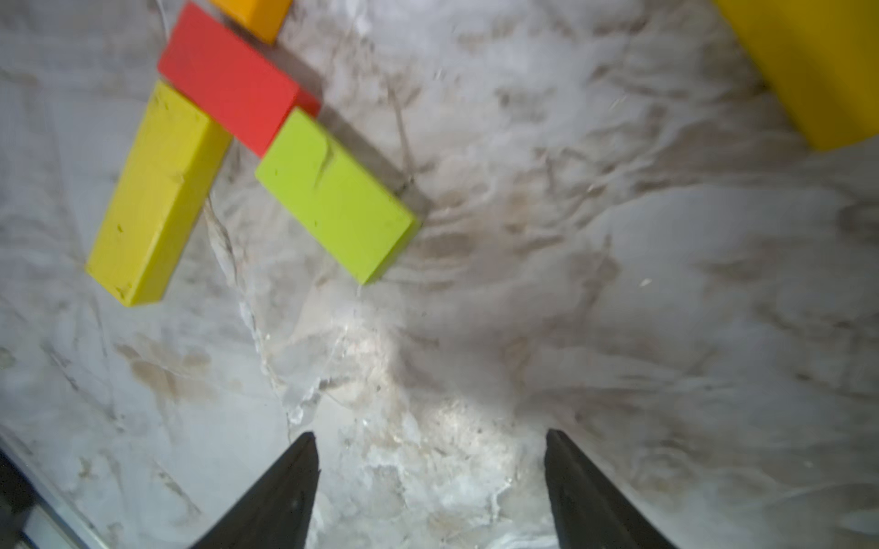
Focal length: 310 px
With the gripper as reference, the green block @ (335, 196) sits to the left.
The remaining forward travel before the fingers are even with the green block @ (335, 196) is 5.0 centimetres.
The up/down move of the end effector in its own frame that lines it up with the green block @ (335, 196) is 6.1 centimetres up.
